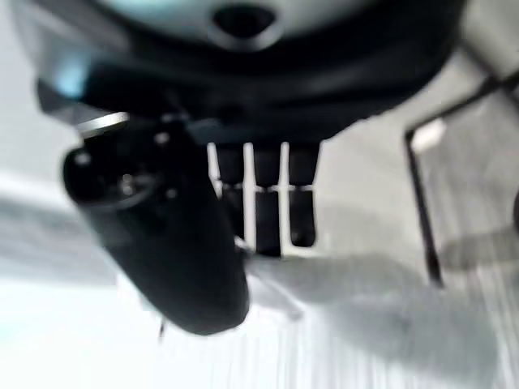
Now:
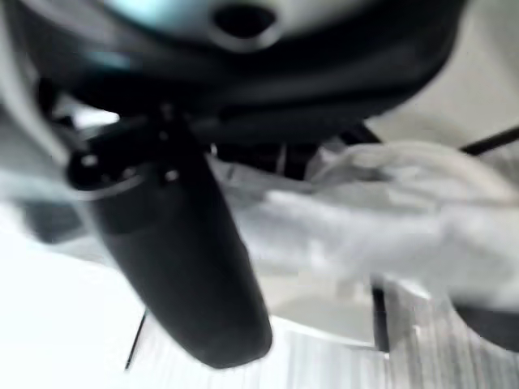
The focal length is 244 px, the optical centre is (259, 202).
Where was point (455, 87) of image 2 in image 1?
out of view
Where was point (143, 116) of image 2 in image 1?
on the gripper
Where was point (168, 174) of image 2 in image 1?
on the gripper
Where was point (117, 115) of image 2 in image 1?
moved
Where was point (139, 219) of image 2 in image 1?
on the gripper
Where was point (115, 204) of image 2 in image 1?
on the gripper
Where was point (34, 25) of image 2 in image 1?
on the gripper
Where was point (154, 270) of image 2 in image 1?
on the gripper
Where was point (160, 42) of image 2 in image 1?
on the gripper
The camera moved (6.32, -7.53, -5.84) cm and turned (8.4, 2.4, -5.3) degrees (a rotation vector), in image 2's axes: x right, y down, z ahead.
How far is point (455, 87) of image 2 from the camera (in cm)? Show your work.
In image 1: out of view, so can't triangulate
Depth by eye ≈ 52.2 cm
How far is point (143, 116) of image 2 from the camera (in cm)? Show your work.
In image 1: it moves with the camera, so can't triangulate
Depth by eye ≈ 5.7 cm
